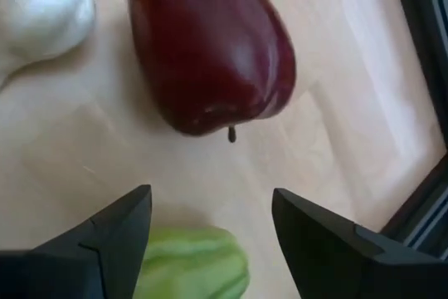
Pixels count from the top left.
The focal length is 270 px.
In 3D, how far are the fingertips from the dark red apple at (212, 61) in mm? Tell me briefly.
My estimate: 52 millimetres.
gripper-frame offset to the white garlic bulb at (27, 30) in mm? Tell me briefly.
I'd say 69 millimetres left, 63 millimetres up and 10 millimetres forward.
